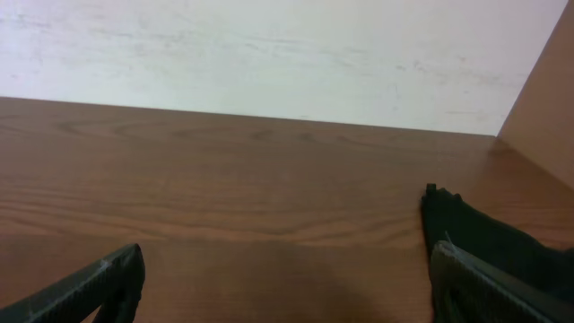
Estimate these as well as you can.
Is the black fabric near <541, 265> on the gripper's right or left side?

My answer: right.

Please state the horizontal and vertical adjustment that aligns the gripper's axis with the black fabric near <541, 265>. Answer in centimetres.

Move the gripper 29.5 cm right and 17.7 cm down.

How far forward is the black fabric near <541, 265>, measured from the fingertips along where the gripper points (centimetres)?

Looks like 18.3 cm.

